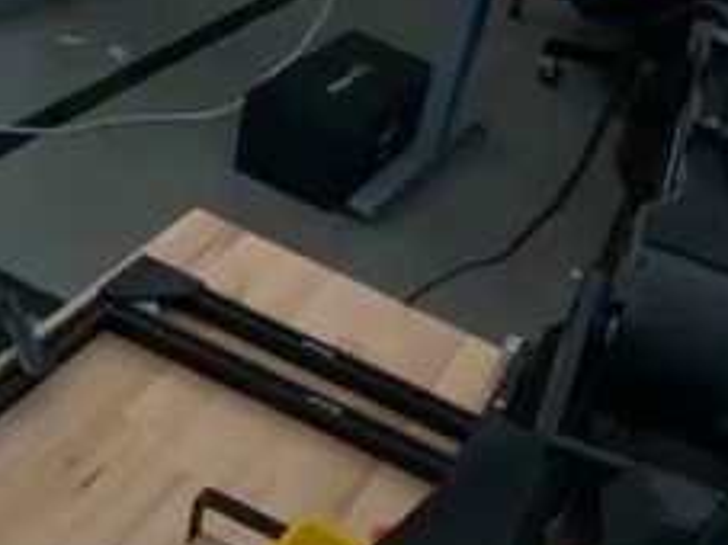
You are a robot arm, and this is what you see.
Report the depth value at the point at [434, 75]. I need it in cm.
approximately 272.4 cm

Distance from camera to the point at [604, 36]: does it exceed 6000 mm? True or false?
false

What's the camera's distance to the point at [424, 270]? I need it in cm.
approximately 247.0 cm

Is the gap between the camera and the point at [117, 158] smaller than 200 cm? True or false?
false

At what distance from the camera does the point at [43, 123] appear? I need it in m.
approximately 2.648 m

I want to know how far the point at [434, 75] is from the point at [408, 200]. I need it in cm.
approximately 33.3 cm

